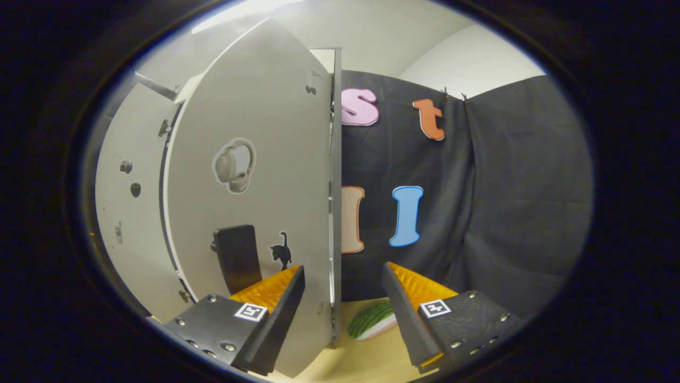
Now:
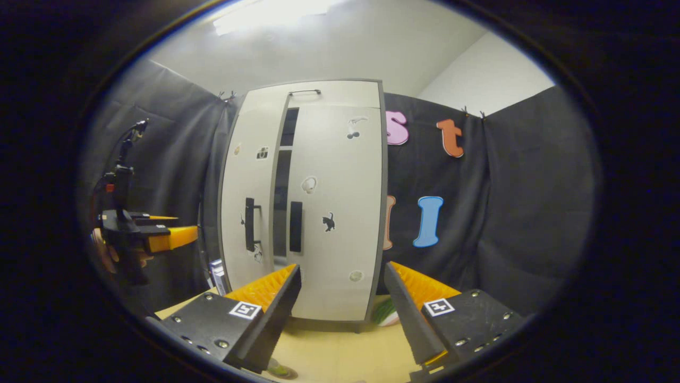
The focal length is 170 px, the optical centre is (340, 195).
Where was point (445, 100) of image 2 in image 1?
[423, 81]
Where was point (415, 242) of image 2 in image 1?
[392, 241]
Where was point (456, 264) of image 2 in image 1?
[440, 264]
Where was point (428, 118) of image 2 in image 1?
[403, 97]
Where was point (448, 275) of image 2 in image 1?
[432, 274]
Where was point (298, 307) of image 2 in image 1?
hidden
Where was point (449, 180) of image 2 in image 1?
[428, 167]
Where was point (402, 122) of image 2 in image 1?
[372, 100]
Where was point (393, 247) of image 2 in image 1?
[365, 248]
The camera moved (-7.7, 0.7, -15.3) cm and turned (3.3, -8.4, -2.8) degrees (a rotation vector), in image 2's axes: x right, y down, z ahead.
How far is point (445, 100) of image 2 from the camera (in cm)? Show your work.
In image 1: (423, 81)
Lens distortion: too large to triangulate
Depth by eye ≈ 127.3 cm
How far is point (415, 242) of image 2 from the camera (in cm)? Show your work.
In image 1: (392, 241)
Lens distortion: too large to triangulate
Depth by eye ≈ 82.7 cm
